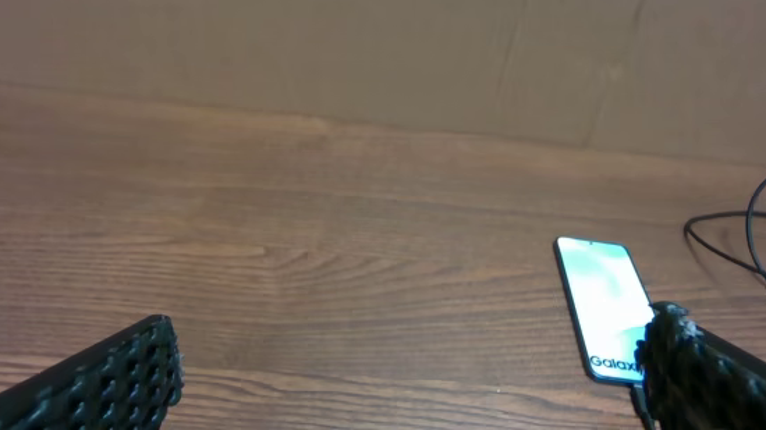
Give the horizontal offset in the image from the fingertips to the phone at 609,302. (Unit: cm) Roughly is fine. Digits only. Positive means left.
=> -19
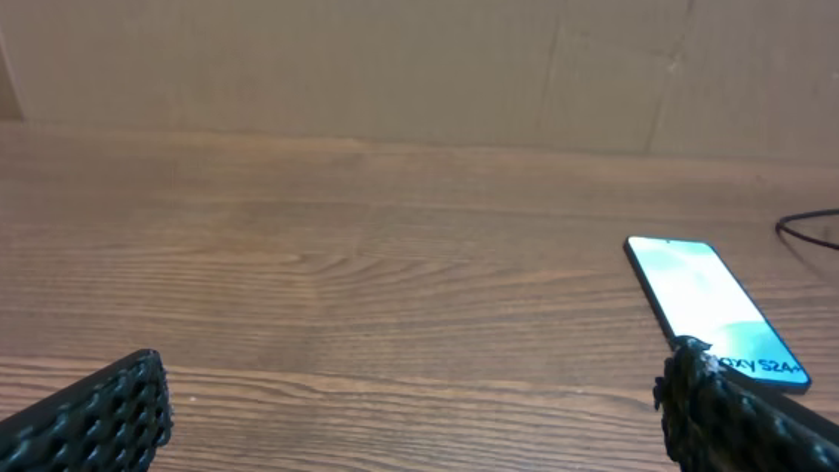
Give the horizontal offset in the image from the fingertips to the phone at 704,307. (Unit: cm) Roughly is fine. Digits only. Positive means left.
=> -23
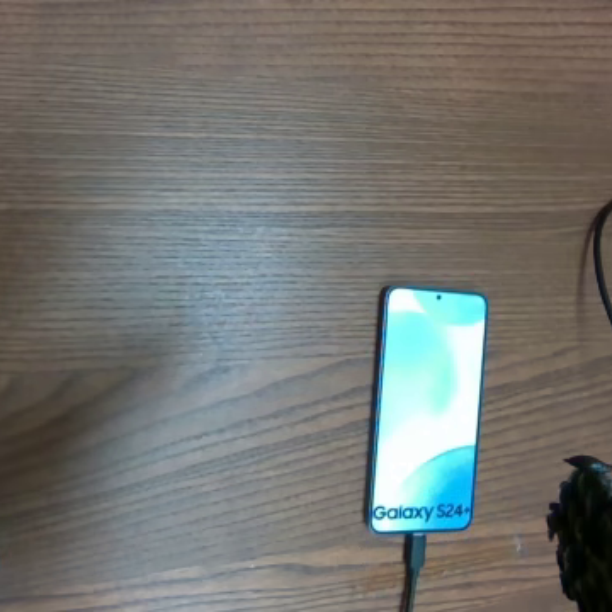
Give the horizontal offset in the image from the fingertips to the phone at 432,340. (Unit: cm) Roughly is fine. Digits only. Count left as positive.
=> -11
